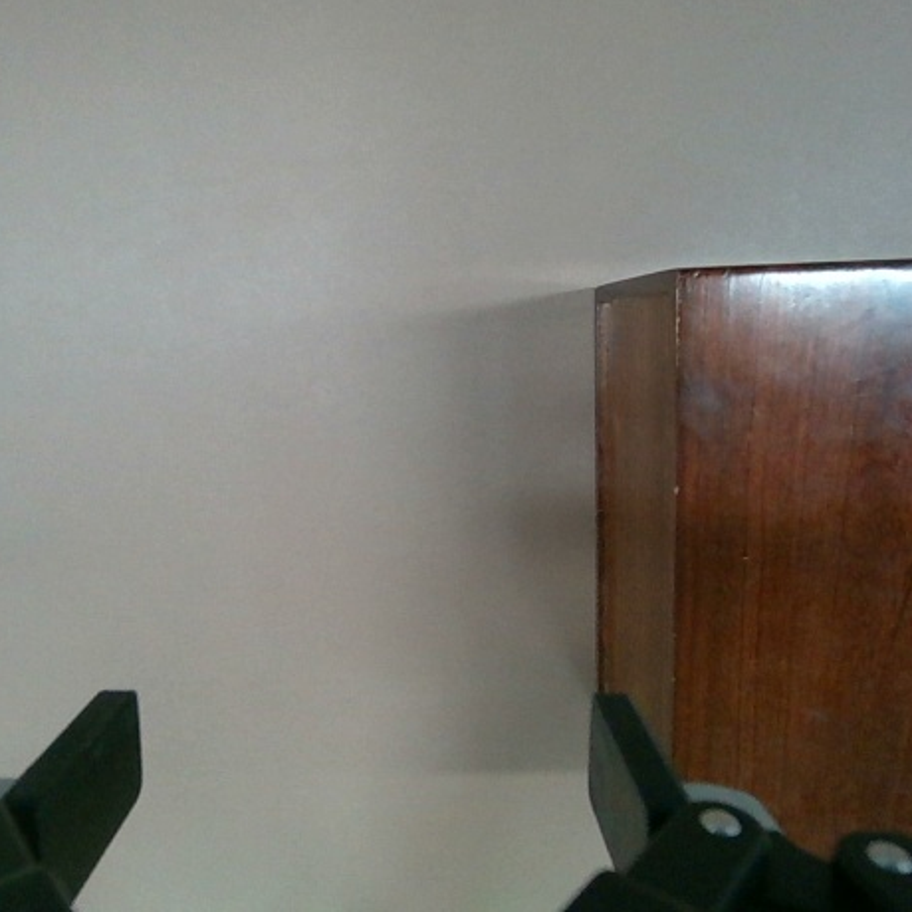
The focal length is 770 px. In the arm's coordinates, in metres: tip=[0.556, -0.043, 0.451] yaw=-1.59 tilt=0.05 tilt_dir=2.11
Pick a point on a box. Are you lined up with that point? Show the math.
Box: pixel (843, 558)
Spot straight below the gripper: (424, 456)
Error right in the image ≈ 0.227 m
Error up in the image ≈ -0.030 m
Image right, in the arm's axes = (cos(yaw), sin(yaw)) = (cos(-1.59), sin(-1.59)) = (-0.019, -1.000)
Image up, in the arm's axes = (-sin(yaw), cos(yaw)) = (1.000, -0.019)
Move = error right * image right + error up * image up = 0.227 * (-0.019, -1.000) + (-0.030) * (1.000, -0.019) = (-0.034, -0.226) m
New position = tip + move = (0.556, -0.043) + (-0.034, -0.226) = (0.522, -0.269) m
Length of the move = sqrt((-0.034)^2 + (-0.226)^2) = 0.229 m
Lined up (within 0.02 m)? 0.229 >= 0.02, so no
